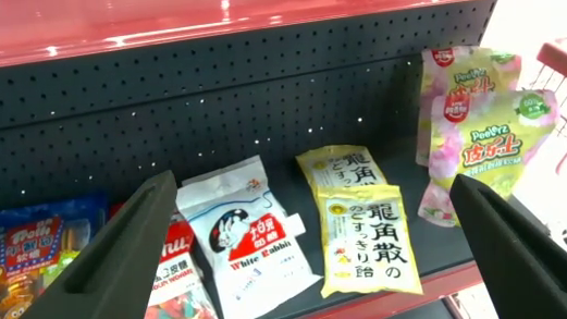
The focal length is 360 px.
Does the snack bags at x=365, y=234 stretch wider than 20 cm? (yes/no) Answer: no
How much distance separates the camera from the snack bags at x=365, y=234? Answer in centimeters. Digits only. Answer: 52
